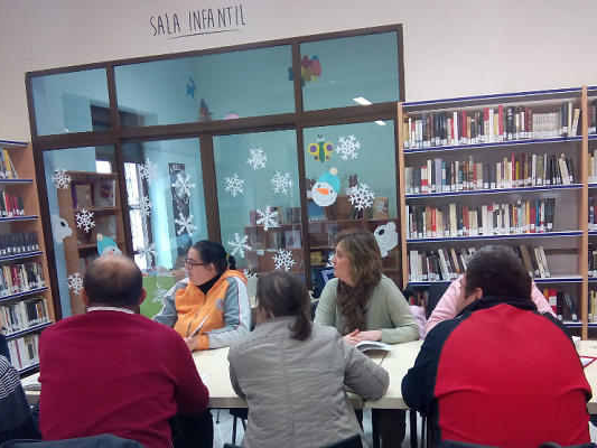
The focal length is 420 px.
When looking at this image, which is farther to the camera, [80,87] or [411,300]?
[80,87]

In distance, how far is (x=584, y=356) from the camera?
1.78 metres

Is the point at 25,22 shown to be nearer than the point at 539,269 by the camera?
No

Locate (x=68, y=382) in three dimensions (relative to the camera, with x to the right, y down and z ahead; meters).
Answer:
(-0.74, 0.51, 1.41)

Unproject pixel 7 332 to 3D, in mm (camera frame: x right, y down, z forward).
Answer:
(-2561, 954, 3882)

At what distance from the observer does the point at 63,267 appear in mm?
4494

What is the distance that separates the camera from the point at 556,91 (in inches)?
115

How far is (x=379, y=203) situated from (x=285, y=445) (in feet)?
8.34

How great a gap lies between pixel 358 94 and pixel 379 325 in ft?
6.86

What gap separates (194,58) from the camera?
395cm

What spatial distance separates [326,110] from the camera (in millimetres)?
3629

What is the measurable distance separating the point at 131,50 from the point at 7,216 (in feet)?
6.25

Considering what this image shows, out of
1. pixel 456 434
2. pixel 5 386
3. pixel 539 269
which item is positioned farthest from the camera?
pixel 539 269

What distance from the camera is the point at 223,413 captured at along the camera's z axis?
316cm

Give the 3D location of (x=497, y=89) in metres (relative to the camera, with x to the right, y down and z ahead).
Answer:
(1.59, -1.07, 3.31)

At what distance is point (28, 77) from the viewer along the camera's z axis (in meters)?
4.31

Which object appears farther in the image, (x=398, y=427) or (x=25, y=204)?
(x=25, y=204)

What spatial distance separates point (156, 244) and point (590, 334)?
12.8ft

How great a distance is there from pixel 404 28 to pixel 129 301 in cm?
300

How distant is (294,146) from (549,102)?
206 cm

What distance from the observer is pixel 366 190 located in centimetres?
366

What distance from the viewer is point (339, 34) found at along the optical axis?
3.53m

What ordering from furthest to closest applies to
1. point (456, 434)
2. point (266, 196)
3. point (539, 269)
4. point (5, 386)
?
1. point (266, 196)
2. point (539, 269)
3. point (5, 386)
4. point (456, 434)
